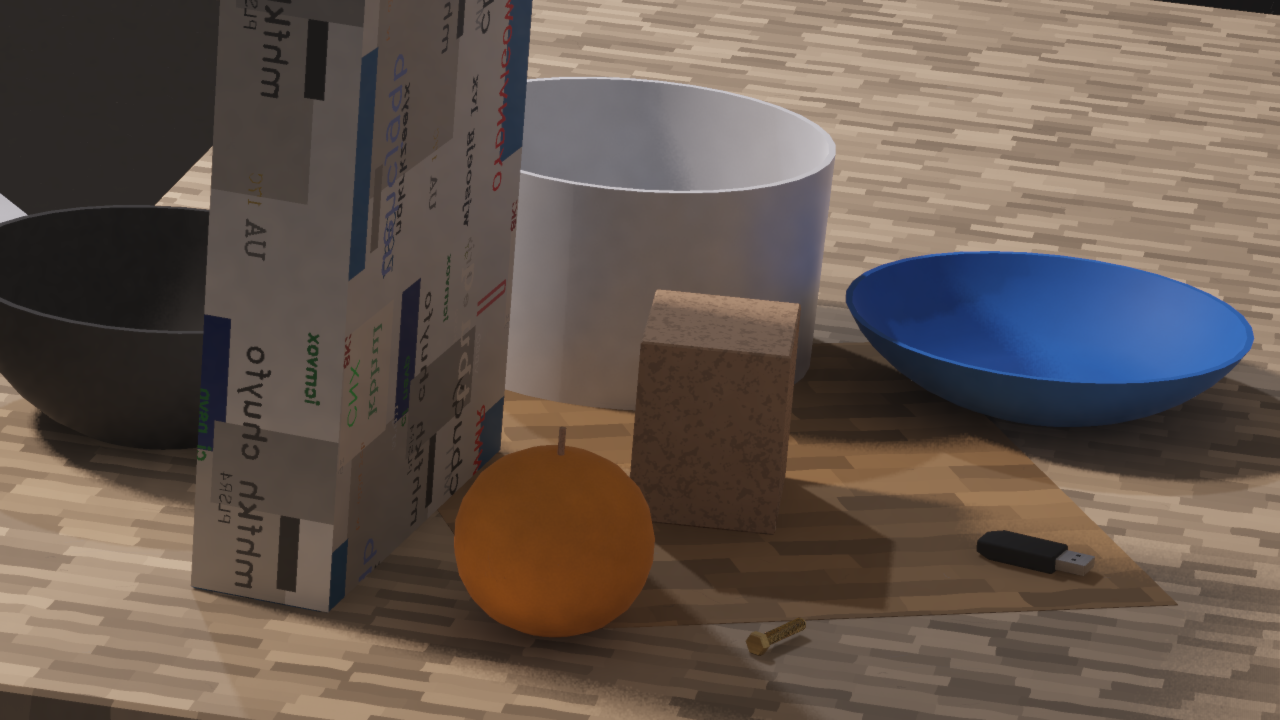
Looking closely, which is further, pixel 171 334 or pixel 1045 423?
pixel 1045 423

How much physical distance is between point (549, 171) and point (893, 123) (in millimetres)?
356

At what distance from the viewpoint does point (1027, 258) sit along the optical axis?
211.1 cm

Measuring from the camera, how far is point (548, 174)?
211.4 cm

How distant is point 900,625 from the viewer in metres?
1.784

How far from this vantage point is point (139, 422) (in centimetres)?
186.7

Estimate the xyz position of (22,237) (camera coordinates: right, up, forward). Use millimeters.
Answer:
(-251, 50, 1957)

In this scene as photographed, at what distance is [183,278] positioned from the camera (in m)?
1.987

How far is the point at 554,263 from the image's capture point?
1970mm

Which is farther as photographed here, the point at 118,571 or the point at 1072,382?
the point at 1072,382

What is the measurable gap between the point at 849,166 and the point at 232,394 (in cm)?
67.0

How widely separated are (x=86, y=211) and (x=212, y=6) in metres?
3.430

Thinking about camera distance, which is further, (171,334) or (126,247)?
(126,247)

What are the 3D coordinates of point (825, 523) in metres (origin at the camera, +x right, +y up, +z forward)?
(0.072, -0.064, 1.878)

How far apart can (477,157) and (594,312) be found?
0.157 m

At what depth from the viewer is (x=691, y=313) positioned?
6.161ft

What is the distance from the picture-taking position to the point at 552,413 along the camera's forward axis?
6.479 ft
